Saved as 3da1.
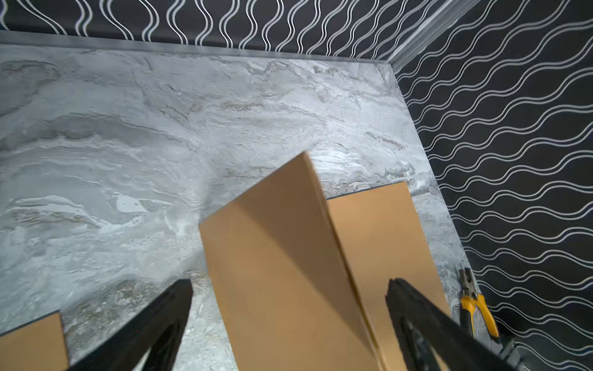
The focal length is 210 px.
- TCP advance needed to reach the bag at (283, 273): 0.050 m
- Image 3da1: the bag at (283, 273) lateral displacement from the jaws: left: 0.007 m
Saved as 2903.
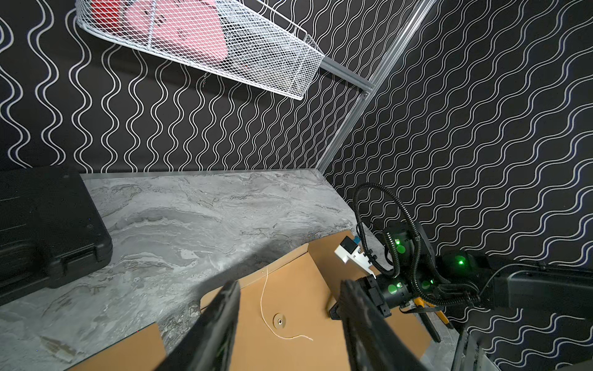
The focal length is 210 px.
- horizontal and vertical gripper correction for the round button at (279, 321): left: 0.025 m; down: 0.329 m
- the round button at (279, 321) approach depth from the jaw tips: 0.177 m
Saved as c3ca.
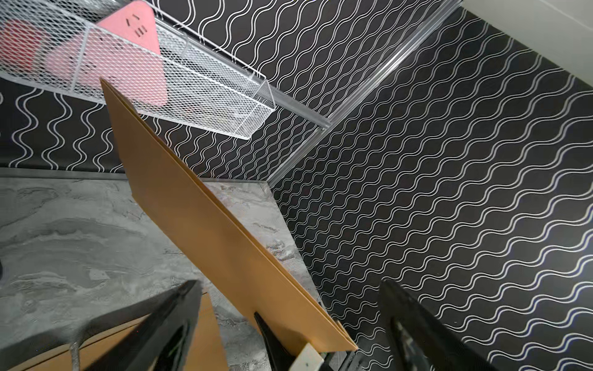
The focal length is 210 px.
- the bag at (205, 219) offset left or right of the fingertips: left: 0.082 m
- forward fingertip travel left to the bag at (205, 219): 0.096 m
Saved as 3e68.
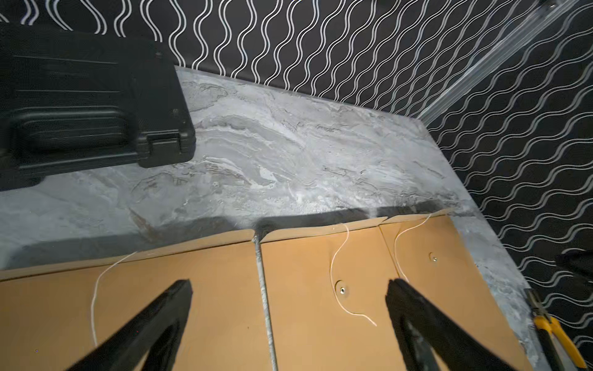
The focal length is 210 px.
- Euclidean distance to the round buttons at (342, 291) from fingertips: 0.256 m
